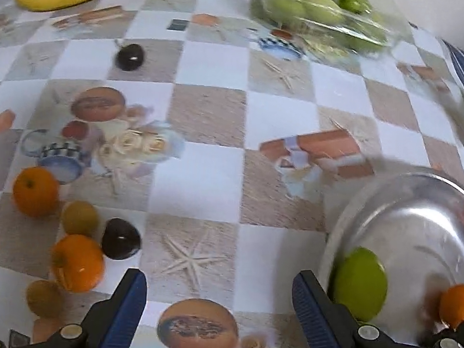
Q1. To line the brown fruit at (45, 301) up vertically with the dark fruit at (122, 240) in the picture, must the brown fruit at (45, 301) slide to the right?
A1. yes

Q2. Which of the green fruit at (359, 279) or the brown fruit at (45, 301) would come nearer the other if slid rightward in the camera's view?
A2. the brown fruit

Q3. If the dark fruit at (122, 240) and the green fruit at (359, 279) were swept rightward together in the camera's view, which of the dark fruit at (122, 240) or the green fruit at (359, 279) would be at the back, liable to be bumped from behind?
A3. the dark fruit

